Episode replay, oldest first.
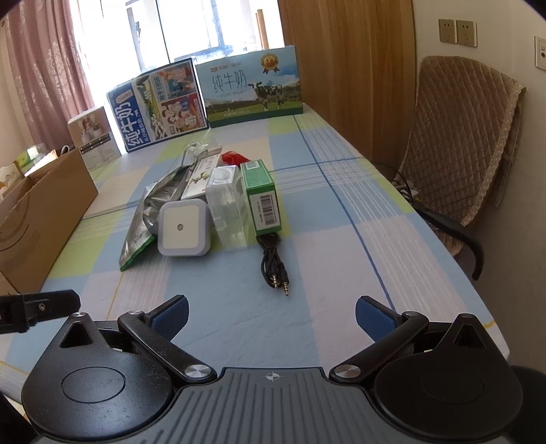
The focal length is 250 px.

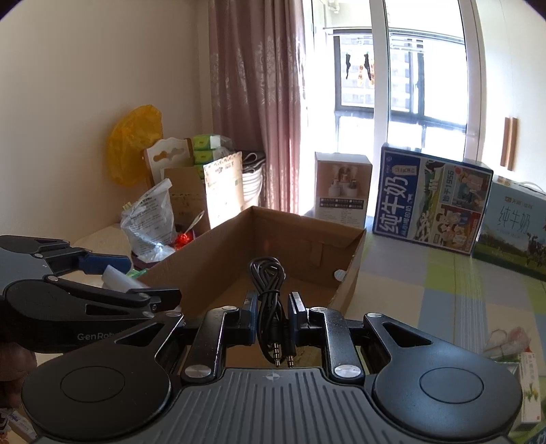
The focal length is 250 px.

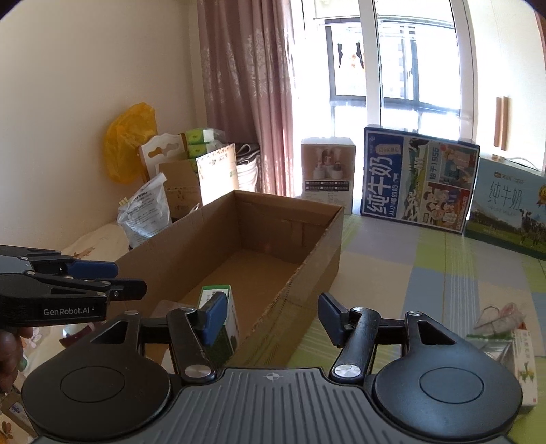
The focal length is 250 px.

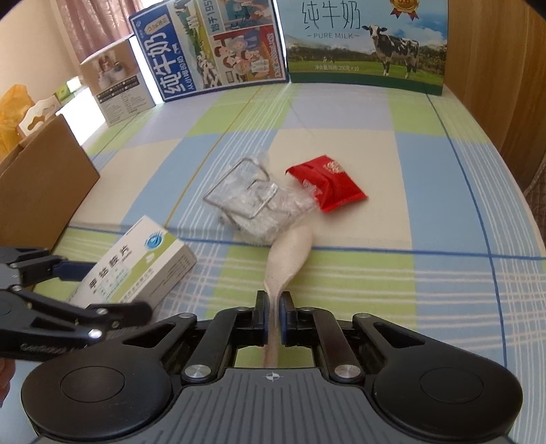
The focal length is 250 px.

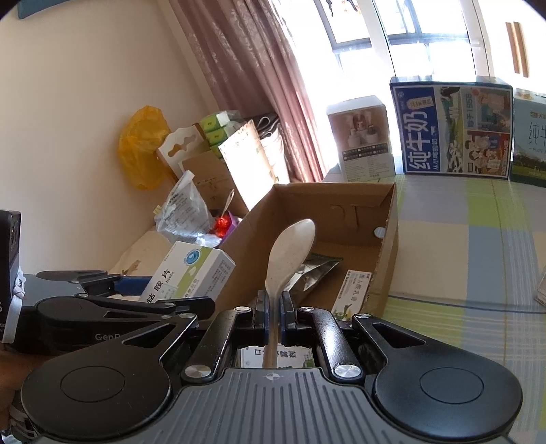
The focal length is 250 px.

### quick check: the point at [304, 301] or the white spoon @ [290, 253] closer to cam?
white spoon @ [290, 253]

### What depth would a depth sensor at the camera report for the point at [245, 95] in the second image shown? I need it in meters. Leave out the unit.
1.595

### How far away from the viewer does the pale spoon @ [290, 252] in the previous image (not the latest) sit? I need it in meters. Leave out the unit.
0.149

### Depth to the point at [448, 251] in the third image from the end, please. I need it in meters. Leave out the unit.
0.461

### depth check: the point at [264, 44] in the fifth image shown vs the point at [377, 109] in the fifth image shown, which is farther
point at [264, 44] in the fifth image shown

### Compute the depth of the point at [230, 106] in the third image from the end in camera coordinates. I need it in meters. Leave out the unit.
1.695

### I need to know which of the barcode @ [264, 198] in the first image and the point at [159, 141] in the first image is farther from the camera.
point at [159, 141] in the first image

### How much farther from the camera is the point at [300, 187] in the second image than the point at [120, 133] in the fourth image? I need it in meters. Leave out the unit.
1.248

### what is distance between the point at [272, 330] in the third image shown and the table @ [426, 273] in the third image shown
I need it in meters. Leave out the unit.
0.349

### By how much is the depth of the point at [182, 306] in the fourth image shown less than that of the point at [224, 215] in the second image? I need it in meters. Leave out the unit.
1.114

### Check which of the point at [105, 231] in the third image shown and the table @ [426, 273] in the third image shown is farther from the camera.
point at [105, 231] in the third image shown

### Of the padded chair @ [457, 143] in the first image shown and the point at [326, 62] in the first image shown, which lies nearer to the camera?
padded chair @ [457, 143] in the first image shown

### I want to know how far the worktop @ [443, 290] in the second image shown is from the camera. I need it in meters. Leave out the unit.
0.416

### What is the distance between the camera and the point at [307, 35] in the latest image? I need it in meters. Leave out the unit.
2.184

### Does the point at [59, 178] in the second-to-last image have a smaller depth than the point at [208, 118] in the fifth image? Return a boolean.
true

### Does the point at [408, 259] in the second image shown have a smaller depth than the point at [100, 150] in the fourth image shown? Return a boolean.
false

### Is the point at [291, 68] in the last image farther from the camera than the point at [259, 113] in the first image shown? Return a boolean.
true

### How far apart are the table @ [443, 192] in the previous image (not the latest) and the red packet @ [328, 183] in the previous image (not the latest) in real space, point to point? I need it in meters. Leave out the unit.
0.117

